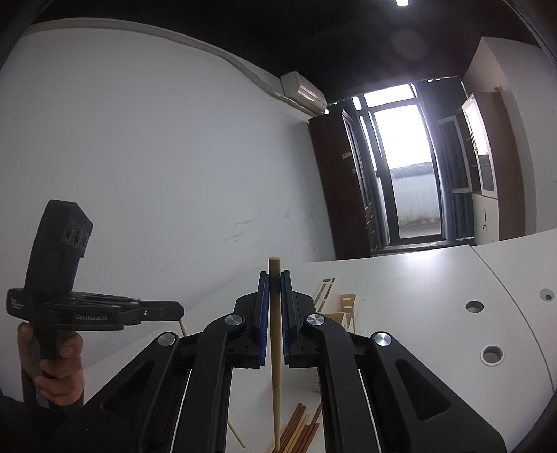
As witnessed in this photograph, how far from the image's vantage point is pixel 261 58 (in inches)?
53.61

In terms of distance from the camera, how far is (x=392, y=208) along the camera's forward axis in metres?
2.493

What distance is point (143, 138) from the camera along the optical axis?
670 millimetres

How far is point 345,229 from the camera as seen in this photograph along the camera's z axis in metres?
2.076

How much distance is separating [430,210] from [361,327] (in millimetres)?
2631

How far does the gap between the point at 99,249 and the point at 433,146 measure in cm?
303.3

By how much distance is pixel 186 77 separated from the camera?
838mm

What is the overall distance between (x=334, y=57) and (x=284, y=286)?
89.81 inches

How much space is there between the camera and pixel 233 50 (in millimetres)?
1129

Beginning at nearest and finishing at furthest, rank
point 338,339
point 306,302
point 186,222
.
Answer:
point 338,339
point 306,302
point 186,222

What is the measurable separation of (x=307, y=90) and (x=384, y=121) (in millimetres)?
1256

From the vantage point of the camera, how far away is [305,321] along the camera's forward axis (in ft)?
0.271

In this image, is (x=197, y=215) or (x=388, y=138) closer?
(x=197, y=215)

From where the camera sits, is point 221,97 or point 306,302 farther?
point 221,97

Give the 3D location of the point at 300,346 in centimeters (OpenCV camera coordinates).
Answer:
(0.8, 4.6, 7.4)

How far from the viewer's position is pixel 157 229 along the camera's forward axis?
28.09 inches

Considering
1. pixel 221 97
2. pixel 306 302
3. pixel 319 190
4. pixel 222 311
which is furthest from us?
pixel 319 190

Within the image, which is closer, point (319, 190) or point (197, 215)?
point (197, 215)

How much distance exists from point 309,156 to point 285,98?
59.4 cm

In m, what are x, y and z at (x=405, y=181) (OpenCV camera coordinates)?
(1.632, -0.596, 2.395)

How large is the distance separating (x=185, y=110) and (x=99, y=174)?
0.518 metres

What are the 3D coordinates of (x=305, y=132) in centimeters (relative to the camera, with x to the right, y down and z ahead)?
(25.5, -91.4, 192.4)

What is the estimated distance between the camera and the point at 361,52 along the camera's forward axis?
56.83 inches
